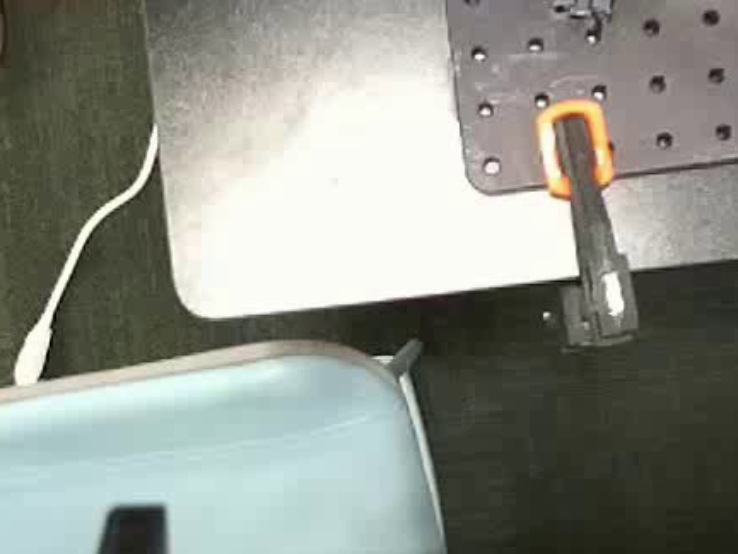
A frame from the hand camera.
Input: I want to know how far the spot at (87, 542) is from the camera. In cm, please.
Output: 93.2 cm.
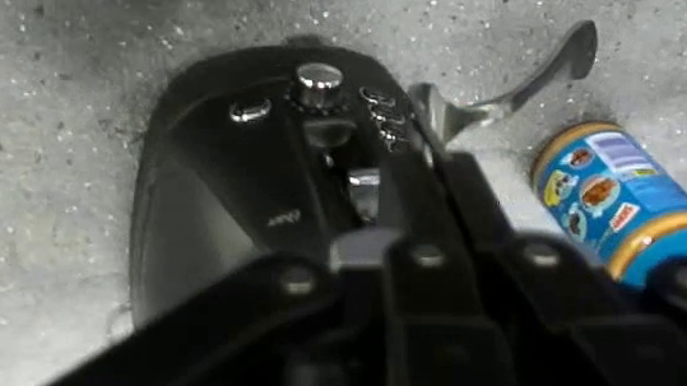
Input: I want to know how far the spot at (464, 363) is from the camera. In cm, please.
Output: 10.0 cm.
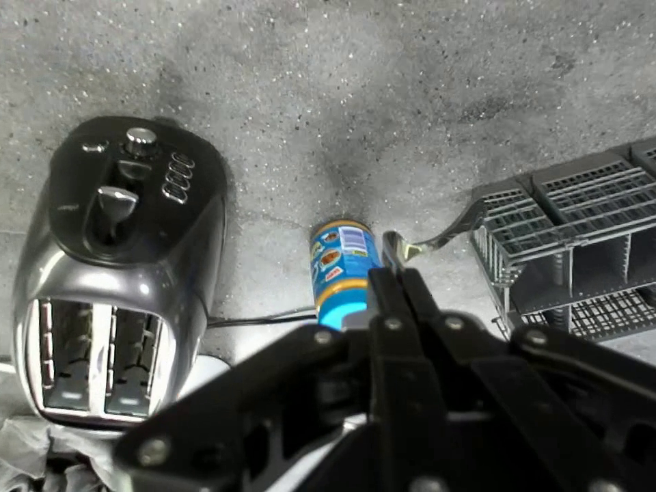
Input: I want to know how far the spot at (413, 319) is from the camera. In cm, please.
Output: 14.1 cm.
